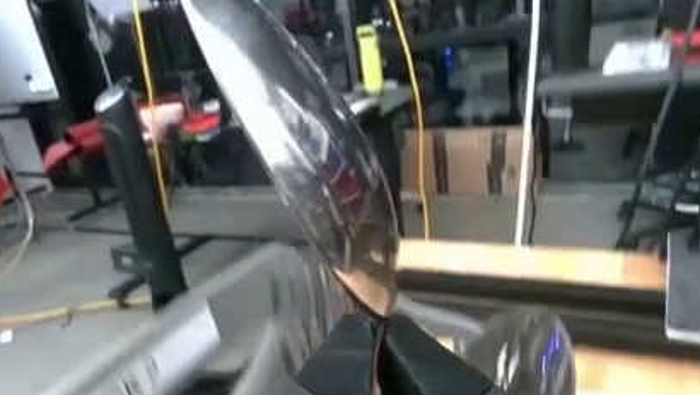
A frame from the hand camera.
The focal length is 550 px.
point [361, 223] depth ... 0.11 m
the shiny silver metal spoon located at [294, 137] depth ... 0.11 m
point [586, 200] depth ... 2.90 m
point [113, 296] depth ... 2.58 m
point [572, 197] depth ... 2.98 m
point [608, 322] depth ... 0.44 m
